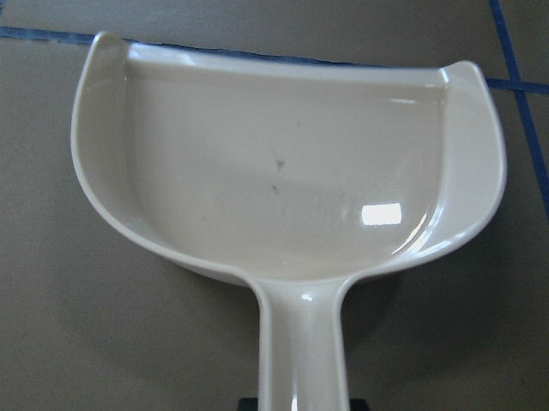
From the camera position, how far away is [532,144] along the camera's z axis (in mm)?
298

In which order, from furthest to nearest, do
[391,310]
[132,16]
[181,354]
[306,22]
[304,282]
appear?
[306,22], [132,16], [391,310], [181,354], [304,282]

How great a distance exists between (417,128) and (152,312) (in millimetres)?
201

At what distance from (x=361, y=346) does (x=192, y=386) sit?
3.73 inches

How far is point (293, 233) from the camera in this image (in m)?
0.236

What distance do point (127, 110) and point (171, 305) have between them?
0.124m

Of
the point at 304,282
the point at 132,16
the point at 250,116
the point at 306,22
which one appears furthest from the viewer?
the point at 306,22

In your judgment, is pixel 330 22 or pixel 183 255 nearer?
pixel 183 255

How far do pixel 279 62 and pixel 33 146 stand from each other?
0.566ft

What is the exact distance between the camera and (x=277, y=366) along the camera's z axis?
13.6cm

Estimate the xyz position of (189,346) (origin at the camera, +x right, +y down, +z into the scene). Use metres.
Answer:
(-0.046, 0.074, 0.214)

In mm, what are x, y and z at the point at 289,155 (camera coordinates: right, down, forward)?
(9, -33, 253)

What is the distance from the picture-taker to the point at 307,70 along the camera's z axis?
27.3 cm

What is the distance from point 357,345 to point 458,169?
12.2cm

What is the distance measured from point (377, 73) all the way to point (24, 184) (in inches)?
9.30

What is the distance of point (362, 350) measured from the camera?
8.87 inches

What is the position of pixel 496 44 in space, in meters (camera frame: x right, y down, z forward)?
(0.185, -0.137, 0.332)

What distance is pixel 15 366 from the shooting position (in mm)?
199

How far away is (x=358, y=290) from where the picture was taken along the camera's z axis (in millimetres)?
238

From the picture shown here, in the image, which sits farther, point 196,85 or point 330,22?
point 330,22

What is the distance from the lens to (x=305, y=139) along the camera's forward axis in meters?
0.257

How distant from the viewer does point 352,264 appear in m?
0.229

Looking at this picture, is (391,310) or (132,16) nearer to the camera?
(391,310)
